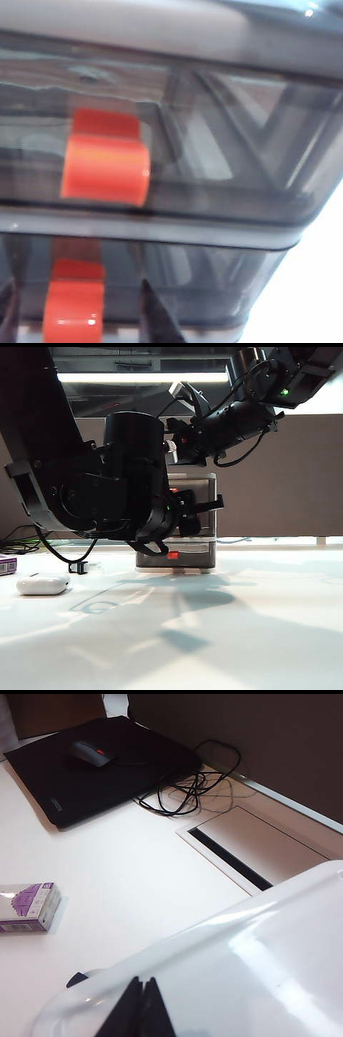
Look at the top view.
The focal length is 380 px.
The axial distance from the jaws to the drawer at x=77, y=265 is 9 millimetres.
